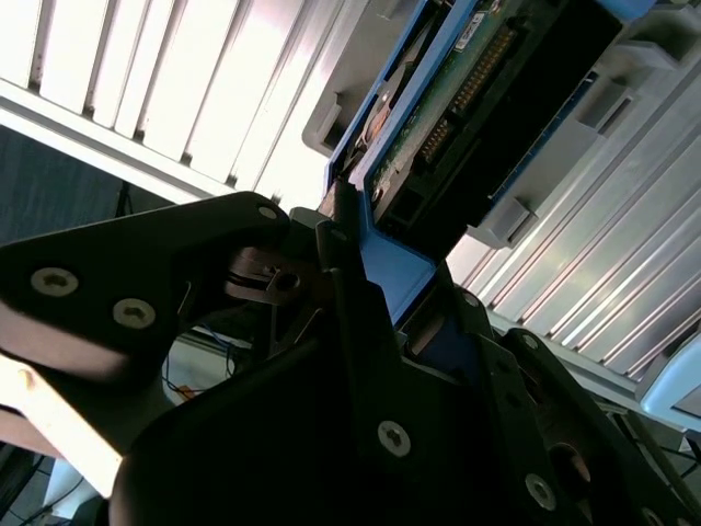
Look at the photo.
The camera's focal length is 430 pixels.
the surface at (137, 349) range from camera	6.4cm
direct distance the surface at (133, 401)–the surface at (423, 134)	9.8cm
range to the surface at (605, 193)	37.6cm
